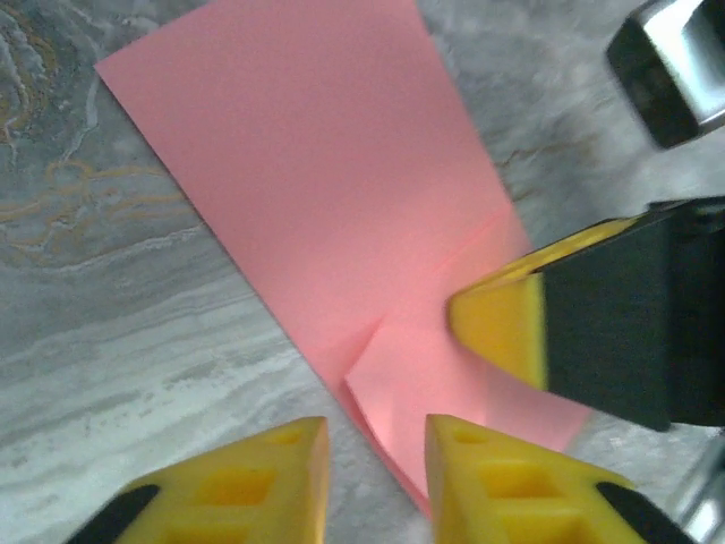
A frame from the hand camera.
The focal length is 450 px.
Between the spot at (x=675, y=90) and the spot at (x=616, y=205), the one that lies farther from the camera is the spot at (x=616, y=205).
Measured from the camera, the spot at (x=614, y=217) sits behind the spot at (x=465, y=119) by 42mm.
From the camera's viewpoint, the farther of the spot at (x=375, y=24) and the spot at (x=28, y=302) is the spot at (x=375, y=24).
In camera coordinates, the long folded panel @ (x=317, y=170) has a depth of 136mm.
